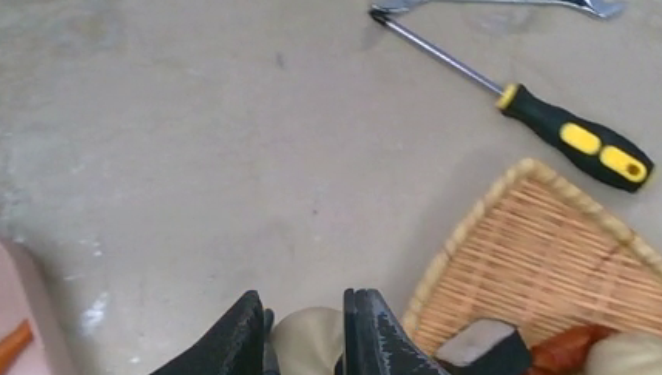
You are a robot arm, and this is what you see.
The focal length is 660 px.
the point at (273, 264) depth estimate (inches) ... 15.4
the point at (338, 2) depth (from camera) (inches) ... 16.7
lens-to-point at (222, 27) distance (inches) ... 16.4
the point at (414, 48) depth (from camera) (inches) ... 16.6
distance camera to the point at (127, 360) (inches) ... 14.8
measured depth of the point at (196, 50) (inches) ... 16.3
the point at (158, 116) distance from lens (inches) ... 15.9
